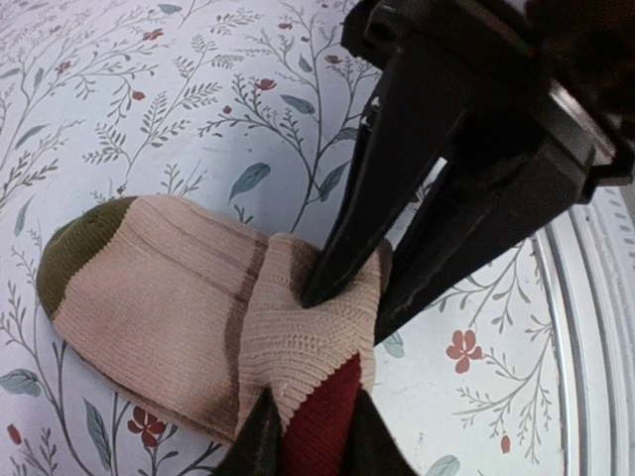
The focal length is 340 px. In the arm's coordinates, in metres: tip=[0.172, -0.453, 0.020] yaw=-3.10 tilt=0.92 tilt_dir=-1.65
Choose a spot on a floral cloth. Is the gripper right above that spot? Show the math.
Floral cloth: pixel (223, 104)
Spot straight below the gripper: (315, 404)
Gap right in the picture ≈ -0.049 m
Gap up in the picture ≈ 0.151 m
Picture right, in the arm's axes = (cos(yaw), sin(yaw)) = (cos(-3.10), sin(-3.10)) = (-0.999, -0.042)
Picture up, in the arm's axes = (-sin(yaw), cos(yaw)) = (0.042, -0.999)
Move = gap right × picture right + gap up × picture up = -0.049 × (-0.999, -0.042) + 0.151 × (0.042, -0.999) = (0.055, -0.149) m
Goal = tip + move = (0.172, -0.453) + (0.055, -0.149) = (0.227, -0.602) m
Length of the move = √(0.055² + (-0.149)²) = 0.159 m
Lined up (within 0.02 m)? 0.159 ≥ 0.02, so no
